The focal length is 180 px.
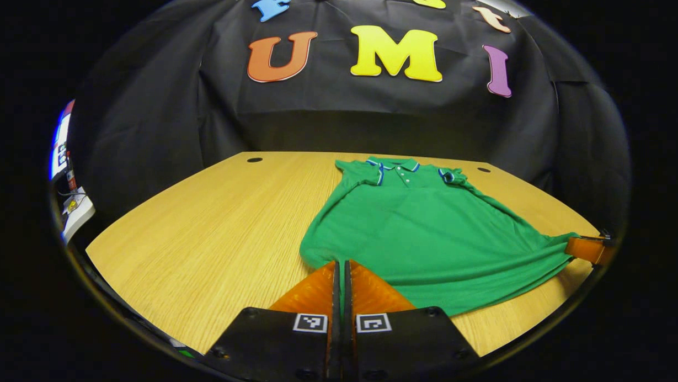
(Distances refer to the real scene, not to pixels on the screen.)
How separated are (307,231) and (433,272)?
0.162m

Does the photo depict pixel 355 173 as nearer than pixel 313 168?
Yes

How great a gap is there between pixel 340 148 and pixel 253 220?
1.533 feet

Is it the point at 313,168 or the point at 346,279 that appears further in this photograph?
the point at 313,168

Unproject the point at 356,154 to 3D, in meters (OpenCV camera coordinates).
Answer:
(0.062, -0.145, 0.608)

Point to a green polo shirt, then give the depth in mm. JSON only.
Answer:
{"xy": [428, 227], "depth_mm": 218}

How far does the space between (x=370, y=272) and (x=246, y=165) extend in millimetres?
511

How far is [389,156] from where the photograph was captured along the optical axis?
606 mm

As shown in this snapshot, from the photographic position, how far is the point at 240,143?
632 millimetres

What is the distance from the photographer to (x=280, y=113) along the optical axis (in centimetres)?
57.2

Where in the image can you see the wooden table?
(207, 221)

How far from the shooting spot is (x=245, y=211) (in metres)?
0.268

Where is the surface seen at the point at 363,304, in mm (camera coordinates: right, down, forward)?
(13, 69, 76)

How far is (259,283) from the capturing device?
5.41 inches

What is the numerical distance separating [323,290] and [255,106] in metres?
0.714

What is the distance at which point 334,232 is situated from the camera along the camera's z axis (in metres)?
0.215

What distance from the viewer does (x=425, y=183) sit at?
371 millimetres

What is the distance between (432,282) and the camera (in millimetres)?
132

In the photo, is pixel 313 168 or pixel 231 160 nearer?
pixel 313 168
